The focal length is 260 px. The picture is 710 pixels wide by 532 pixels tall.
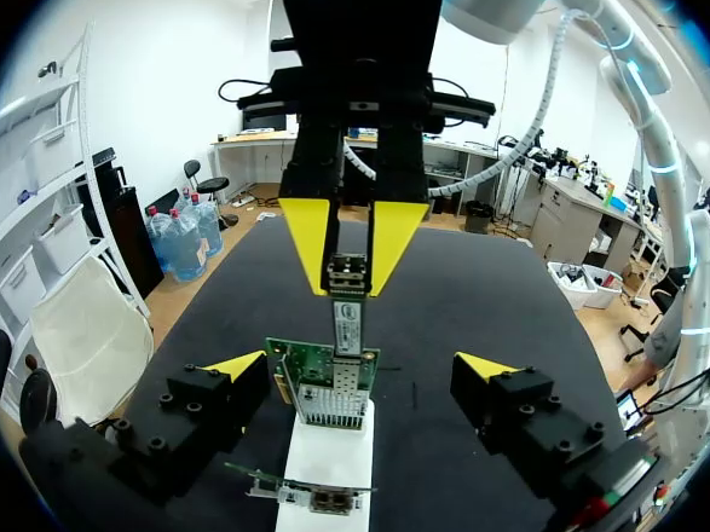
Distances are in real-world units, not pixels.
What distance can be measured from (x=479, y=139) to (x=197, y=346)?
9.534 feet

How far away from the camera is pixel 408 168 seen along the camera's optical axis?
0.11 m

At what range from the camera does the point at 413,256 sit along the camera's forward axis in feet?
1.57

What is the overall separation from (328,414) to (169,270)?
189.4cm

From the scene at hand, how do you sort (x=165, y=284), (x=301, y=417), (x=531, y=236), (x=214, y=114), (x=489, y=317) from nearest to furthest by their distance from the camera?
1. (x=301, y=417)
2. (x=489, y=317)
3. (x=165, y=284)
4. (x=531, y=236)
5. (x=214, y=114)

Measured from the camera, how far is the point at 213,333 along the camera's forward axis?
307 mm

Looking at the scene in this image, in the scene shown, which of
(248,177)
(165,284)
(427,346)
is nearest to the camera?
(427,346)

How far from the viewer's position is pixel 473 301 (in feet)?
1.25

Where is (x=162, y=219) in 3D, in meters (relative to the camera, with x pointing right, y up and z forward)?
(-1.367, 0.325, 1.408)

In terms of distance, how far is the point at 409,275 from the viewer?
17.02 inches

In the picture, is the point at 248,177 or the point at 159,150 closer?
the point at 159,150

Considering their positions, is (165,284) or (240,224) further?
(240,224)

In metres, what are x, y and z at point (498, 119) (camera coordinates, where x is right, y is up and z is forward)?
(1.554, 1.591, 2.095)

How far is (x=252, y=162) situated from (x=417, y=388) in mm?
3401

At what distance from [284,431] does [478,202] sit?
2.43 metres

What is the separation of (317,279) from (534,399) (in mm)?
97

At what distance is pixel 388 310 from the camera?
1.193 ft

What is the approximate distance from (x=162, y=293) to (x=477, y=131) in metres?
3.22

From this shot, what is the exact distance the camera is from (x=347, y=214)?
2.43m

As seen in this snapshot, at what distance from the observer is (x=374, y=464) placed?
0.19 metres

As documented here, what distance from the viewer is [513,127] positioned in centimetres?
209.2

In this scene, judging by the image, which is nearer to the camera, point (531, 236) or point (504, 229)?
point (531, 236)

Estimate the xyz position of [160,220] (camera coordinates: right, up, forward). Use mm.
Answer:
(-1385, 316, 1400)
